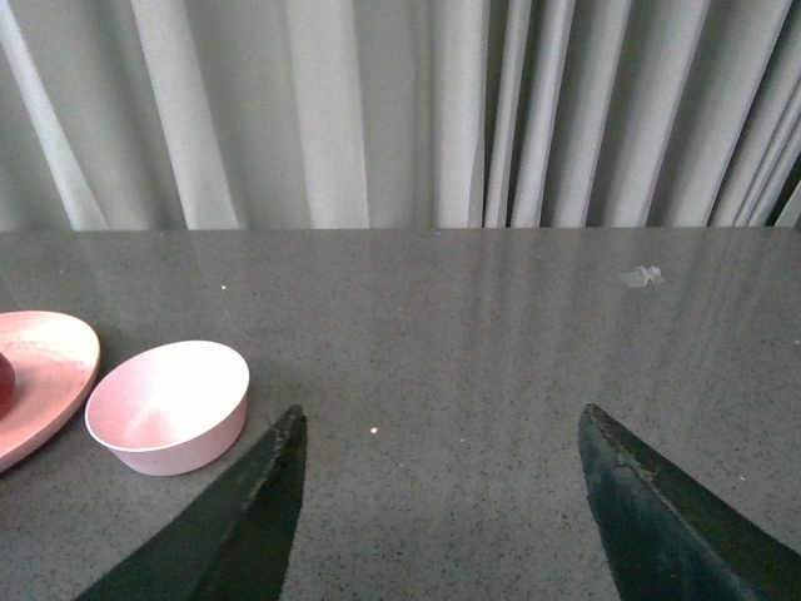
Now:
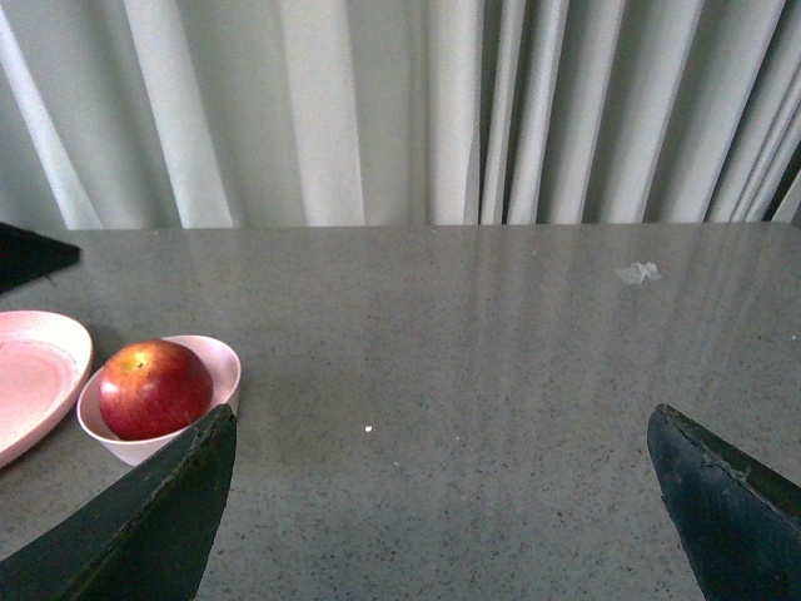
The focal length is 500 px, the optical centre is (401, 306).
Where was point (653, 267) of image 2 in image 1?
[657, 271]
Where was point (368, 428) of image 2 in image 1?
[374, 430]
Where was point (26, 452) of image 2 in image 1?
[34, 451]
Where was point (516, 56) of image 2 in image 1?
[521, 61]
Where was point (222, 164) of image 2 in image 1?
[227, 166]
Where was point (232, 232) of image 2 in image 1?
[236, 233]
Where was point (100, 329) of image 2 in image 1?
[107, 330]
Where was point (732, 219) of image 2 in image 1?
[735, 224]
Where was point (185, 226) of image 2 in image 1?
[190, 227]
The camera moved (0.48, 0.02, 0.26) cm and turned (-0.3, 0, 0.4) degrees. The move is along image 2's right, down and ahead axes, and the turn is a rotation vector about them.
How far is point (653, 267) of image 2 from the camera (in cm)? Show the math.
In image 1: (657, 271)
Lens distortion: small
Without the rotation = (657, 271) rotated by (0.3, 0, -0.4) degrees = (657, 267)
Parallax in x = 657 - 653 = 4 px, too small to triangulate
Estimated depth ≈ 64.3 cm
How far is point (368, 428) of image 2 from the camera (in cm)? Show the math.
In image 1: (374, 430)
Lens distortion: small
Without the rotation = (374, 430) rotated by (0.3, 0, -0.4) degrees = (375, 427)
Parallax in x = 375 - 368 = 7 px, too small to triangulate
Estimated depth ≈ 40.5 cm
